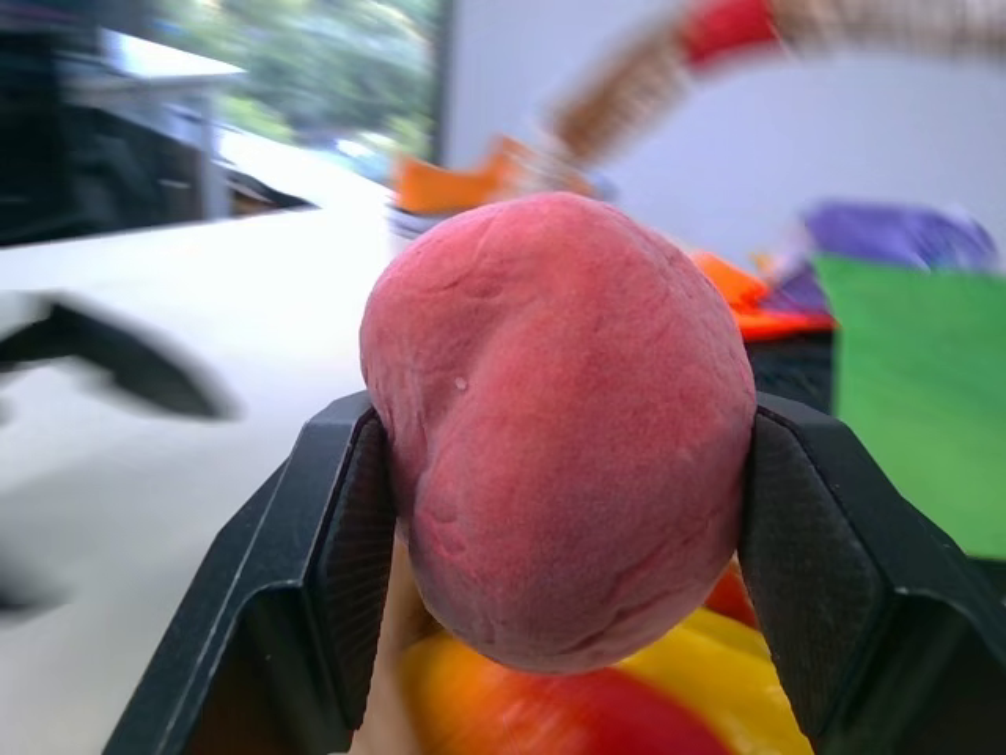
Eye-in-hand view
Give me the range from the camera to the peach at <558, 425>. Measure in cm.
~7.3 centimeters
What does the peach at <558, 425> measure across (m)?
~0.050 meters
